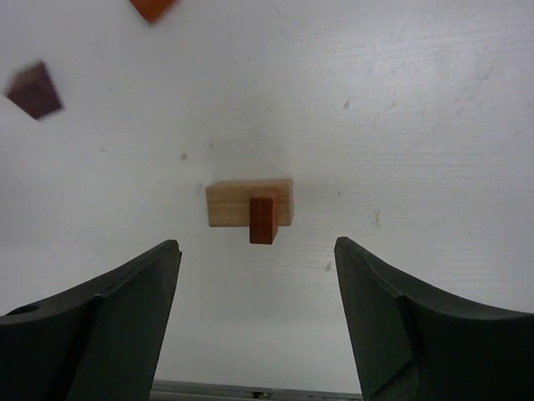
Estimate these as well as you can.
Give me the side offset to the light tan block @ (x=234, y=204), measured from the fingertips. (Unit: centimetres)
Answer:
left by 1.9
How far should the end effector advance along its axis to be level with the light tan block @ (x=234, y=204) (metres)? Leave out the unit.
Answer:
0.066
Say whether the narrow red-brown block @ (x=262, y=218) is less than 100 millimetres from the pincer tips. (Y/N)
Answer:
Y
